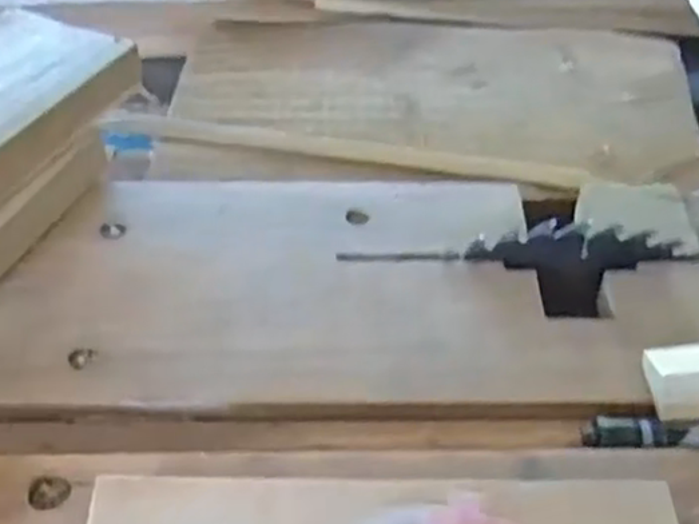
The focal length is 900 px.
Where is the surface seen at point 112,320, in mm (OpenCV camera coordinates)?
(-146, 35, 570)

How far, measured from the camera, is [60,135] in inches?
24.06

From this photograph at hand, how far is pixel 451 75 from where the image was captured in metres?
0.796

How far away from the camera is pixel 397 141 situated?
2.416 ft

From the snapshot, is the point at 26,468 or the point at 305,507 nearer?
the point at 305,507

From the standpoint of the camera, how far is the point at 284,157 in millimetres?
728

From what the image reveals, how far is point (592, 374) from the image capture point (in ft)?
1.754

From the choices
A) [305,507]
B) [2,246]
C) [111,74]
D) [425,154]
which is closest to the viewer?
[305,507]

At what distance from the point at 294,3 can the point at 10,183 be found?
374 millimetres

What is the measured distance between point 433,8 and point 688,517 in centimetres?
54.3

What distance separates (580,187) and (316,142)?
0.219 meters

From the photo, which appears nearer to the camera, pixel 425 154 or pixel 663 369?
pixel 663 369

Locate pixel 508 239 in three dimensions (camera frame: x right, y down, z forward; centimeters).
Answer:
(10.6, -1.5, 59.5)

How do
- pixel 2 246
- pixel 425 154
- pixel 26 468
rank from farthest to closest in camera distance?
pixel 425 154
pixel 2 246
pixel 26 468

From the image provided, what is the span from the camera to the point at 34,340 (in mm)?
560

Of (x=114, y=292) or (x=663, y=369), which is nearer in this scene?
(x=663, y=369)

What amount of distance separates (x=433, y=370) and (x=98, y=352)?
0.664 ft

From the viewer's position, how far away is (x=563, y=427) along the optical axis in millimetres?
532

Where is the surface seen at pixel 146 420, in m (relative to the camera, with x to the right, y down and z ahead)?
(-0.117, 0.091, 0.532)

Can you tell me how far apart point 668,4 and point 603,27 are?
74mm

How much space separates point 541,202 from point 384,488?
1.033ft

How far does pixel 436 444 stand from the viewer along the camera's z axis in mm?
527

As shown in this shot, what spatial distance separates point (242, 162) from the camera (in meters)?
0.724
